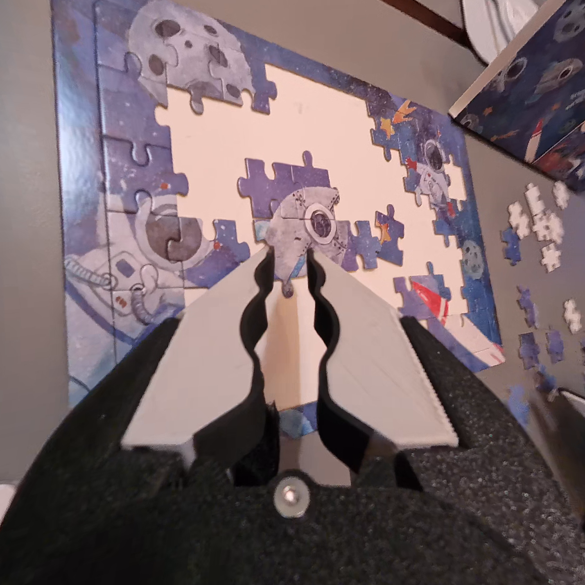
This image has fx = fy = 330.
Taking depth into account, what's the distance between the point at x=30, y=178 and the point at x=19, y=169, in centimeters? 0.4cm
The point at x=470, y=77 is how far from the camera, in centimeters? 31.6cm
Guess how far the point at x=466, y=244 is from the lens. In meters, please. 0.270m
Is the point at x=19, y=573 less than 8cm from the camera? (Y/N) Y
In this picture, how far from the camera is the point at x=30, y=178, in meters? 0.119m
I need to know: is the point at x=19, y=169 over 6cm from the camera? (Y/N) Y
